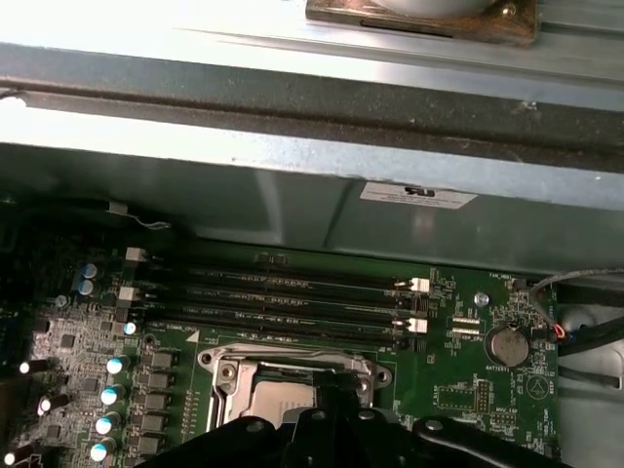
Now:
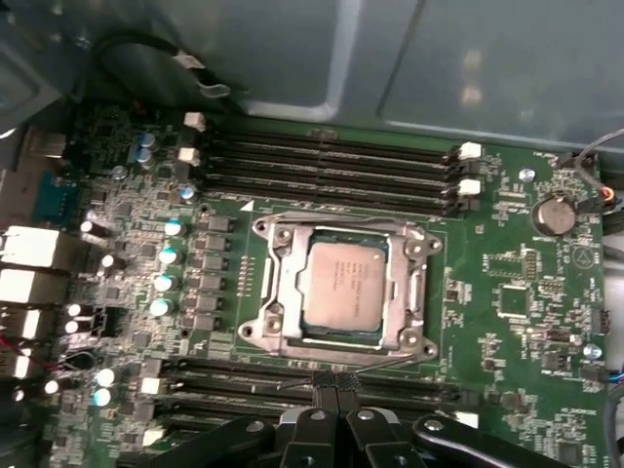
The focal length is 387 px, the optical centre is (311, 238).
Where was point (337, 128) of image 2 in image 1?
[288, 250]
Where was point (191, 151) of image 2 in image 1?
[131, 291]
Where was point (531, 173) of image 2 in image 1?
[486, 298]
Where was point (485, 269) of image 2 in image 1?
[435, 402]
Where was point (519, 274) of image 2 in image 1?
[470, 406]
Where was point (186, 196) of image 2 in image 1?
[129, 331]
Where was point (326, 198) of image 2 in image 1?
[272, 330]
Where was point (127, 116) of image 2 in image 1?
[71, 241]
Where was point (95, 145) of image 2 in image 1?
[38, 270]
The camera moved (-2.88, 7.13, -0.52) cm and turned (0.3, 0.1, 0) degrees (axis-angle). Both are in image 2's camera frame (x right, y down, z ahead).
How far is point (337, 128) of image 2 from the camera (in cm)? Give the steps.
Match in image 1: (288, 250)
Lens distortion: small
With the camera's turn undone = (288, 250) rotated by (-0.3, -0.1, 0) degrees = (287, 252)
Shift in y = 252 − 128 = 124 px
Pixels from centre = 252 − 238 = 14 px
Depth = (focal length × move down − pixels from centre × move ahead) ÷ shift = (387 × 7.13 − 14 × (-0.52)) ÷ 124 = (2759.31 − (-7.28)) ÷ 124 = 2766.59 ÷ 124 = 22.3 cm
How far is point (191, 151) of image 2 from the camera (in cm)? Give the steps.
Match in image 1: (131, 291)
Lens distortion: small
With the camera's turn undone = (131, 291) rotated by (-0.3, -0.1, 0) degrees = (130, 293)
Shift in y = 293 − 151 = 142 px
Pixels from centre = 293 − 238 = 55 px
Depth = (focal length × move down − pixels from centre × move ahead) ÷ shift = (387 × 7.13 − 55 × (-0.52)) ÷ 142 = (2759.31 − (-28.6)) ÷ 142 = 2787.91 ÷ 142 = 19.6 cm
